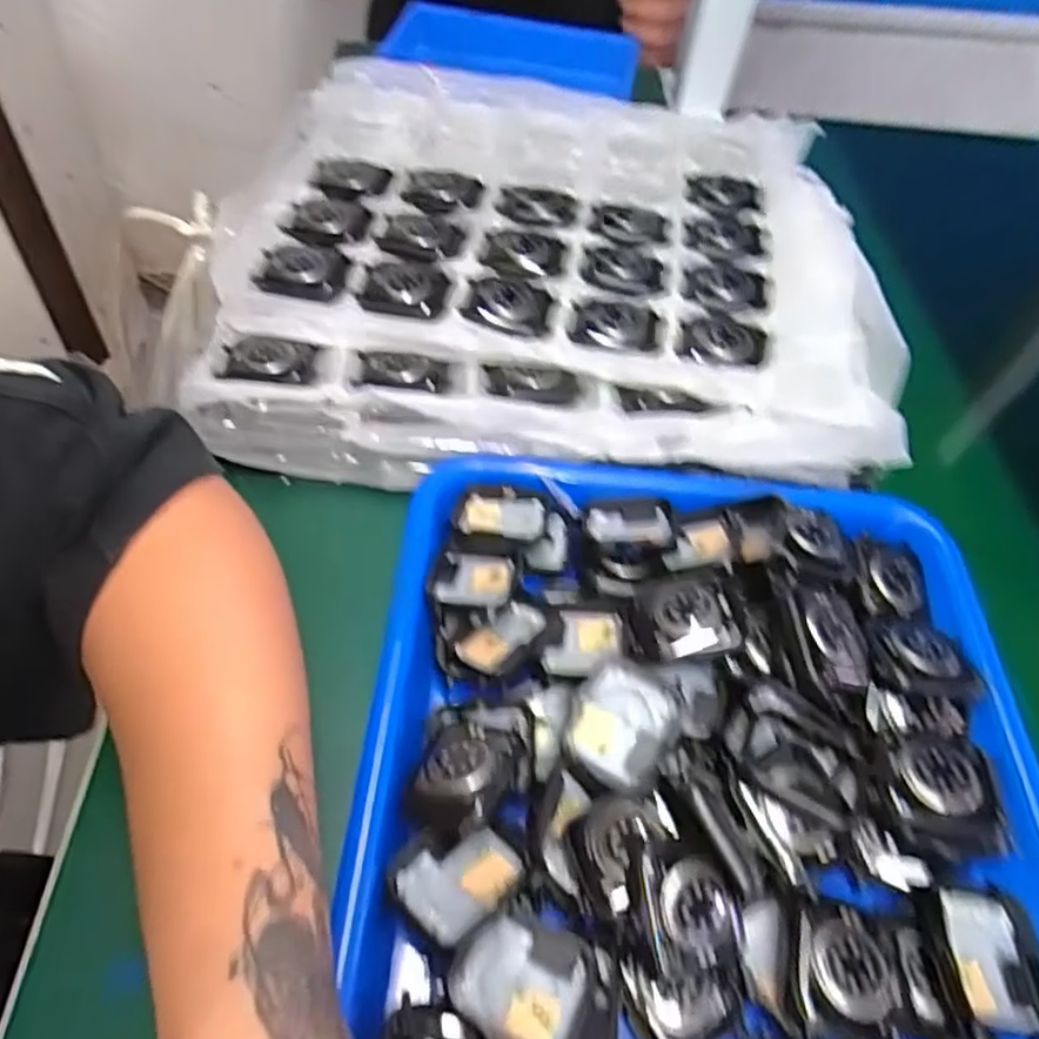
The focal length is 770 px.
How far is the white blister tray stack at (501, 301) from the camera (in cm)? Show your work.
Opposite edges: (204, 255), (907, 360)
True span ~ 42.9 cm
Span in the image = sqrt((907 - 204)**2 + (360 - 255)**2) = 711 px
Depth = focal length * true span / span in the image = 770 * 42.9 / 711 = 46.5 cm
